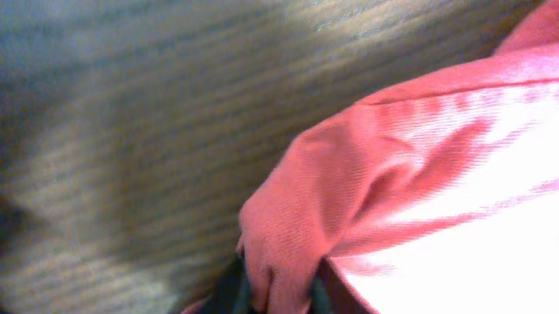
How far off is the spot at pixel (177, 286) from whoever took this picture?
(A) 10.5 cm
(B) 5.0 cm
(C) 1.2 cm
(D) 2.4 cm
(A)
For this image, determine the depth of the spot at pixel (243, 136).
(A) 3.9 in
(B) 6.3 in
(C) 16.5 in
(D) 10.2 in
(A)
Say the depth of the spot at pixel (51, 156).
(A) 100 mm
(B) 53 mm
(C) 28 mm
(A)
